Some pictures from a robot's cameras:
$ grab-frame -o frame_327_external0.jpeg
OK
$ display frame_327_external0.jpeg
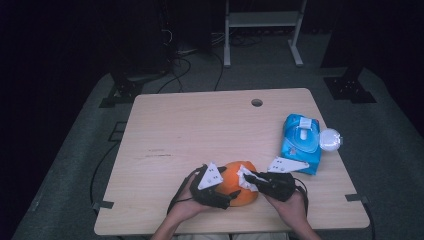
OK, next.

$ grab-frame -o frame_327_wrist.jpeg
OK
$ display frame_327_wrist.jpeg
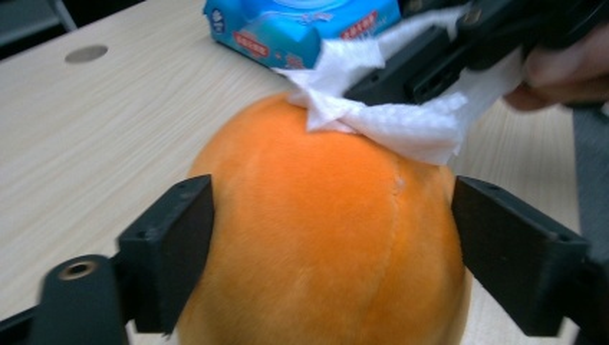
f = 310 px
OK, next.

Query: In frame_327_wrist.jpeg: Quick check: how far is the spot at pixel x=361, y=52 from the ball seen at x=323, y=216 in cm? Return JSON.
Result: {"value_cm": 5.8}
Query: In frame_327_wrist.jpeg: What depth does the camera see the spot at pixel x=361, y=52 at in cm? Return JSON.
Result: {"value_cm": 10.6}
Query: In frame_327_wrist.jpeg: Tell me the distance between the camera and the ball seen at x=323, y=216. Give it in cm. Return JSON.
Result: {"value_cm": 9.1}
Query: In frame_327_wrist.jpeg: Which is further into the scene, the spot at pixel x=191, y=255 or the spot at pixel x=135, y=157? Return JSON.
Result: {"value": "spot at pixel x=135, y=157"}
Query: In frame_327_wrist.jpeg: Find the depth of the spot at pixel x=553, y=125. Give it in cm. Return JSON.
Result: {"value_cm": 25.2}
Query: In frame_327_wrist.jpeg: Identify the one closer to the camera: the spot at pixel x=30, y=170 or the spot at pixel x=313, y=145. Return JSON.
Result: {"value": "spot at pixel x=313, y=145"}
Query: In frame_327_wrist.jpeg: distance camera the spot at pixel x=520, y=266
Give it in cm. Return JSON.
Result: {"value_cm": 6.9}
